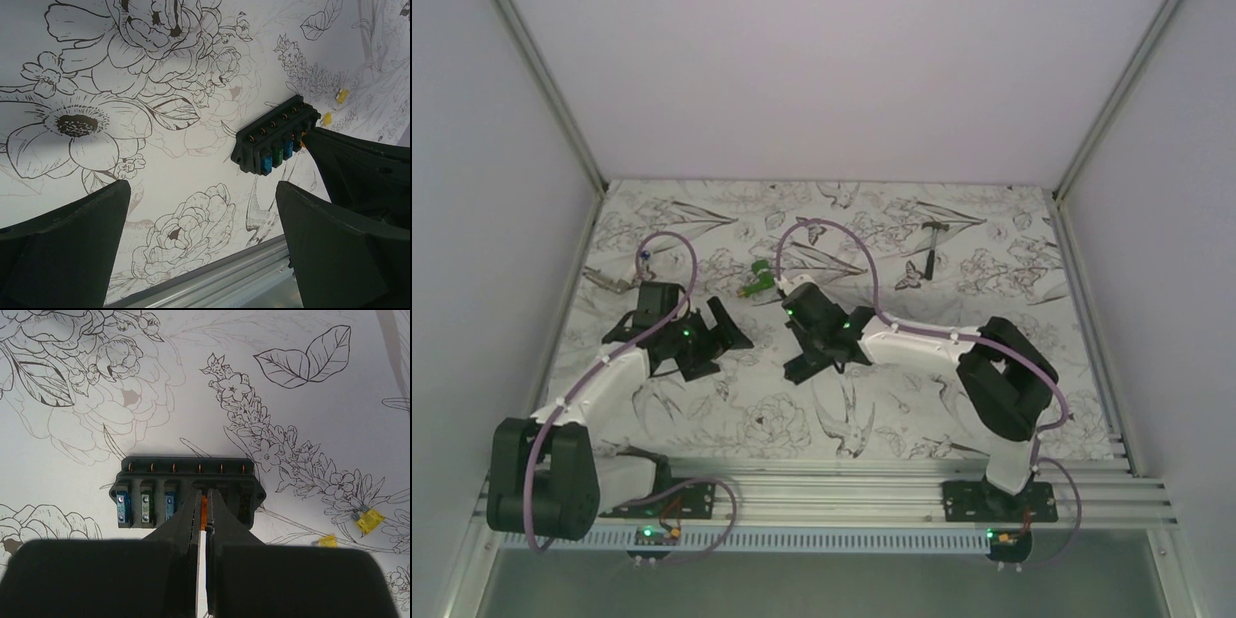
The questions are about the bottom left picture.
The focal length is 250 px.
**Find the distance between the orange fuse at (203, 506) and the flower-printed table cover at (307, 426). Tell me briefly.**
Just about 109 mm.

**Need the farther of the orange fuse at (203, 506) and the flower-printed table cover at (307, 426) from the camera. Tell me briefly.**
That would be the flower-printed table cover.

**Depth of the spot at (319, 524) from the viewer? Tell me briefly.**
Roughly 197 mm.

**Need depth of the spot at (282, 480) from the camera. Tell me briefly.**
Looks like 190 mm.

